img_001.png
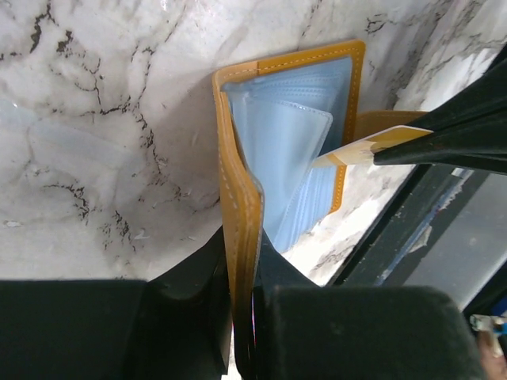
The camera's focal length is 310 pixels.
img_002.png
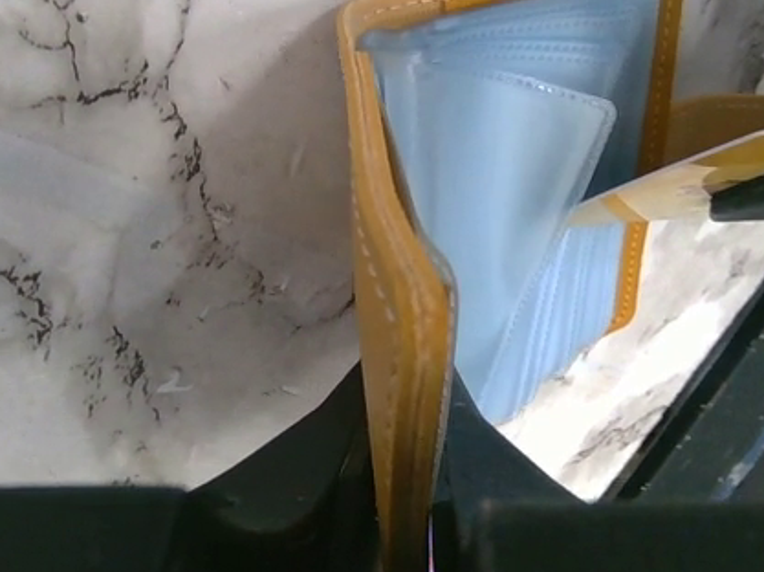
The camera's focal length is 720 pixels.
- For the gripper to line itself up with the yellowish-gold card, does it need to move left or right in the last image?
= right
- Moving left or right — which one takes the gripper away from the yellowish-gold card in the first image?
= left
